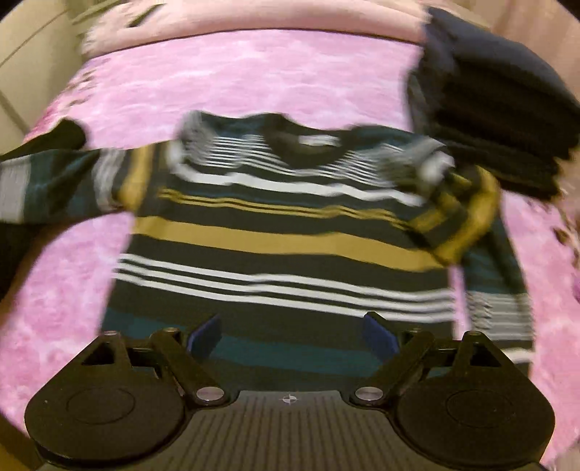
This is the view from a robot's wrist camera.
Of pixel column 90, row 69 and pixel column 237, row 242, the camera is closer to pixel column 237, row 242.
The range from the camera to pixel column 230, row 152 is 370mm.
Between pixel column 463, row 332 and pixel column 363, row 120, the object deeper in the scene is pixel column 363, row 120.
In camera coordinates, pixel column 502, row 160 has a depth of 333mm.
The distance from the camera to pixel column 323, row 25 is 567mm.
